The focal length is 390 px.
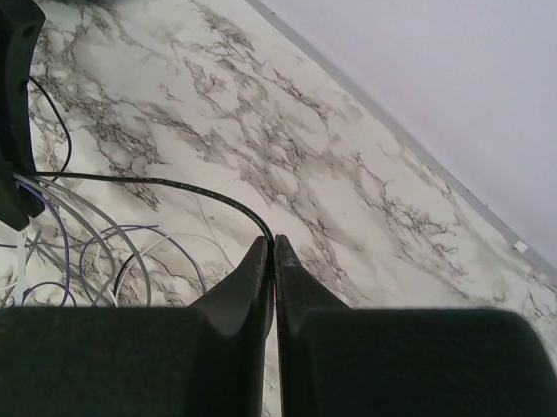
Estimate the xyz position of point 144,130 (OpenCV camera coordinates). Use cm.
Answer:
(-14.9, -8.7, 43.4)

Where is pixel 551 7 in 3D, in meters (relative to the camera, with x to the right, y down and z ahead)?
(0.274, -0.202, 0.384)

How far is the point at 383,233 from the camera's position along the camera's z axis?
0.464 m

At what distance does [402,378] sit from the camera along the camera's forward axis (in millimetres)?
30

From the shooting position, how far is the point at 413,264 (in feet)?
1.496

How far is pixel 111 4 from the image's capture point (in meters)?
0.503

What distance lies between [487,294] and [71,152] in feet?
1.617

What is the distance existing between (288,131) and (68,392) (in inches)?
18.76

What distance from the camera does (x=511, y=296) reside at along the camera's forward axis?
18.72 inches

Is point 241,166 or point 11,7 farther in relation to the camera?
point 241,166

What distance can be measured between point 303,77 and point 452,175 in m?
0.252

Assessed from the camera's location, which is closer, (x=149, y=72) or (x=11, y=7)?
(x=11, y=7)

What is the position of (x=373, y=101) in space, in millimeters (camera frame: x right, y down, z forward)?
(138, -156, 567)

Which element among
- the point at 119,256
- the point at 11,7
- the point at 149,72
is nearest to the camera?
the point at 11,7

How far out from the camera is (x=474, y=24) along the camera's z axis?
0.438 metres

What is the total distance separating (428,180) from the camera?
0.522 metres

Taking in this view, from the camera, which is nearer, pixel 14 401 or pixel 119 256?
pixel 14 401

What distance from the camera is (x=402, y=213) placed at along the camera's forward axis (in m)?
0.485

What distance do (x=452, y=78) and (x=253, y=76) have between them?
0.256 m

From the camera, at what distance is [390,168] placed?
51.3cm

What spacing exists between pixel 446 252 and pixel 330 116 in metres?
0.227

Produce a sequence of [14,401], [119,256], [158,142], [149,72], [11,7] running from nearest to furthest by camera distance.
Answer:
[14,401] → [11,7] → [119,256] → [158,142] → [149,72]

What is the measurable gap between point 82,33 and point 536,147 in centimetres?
56.9
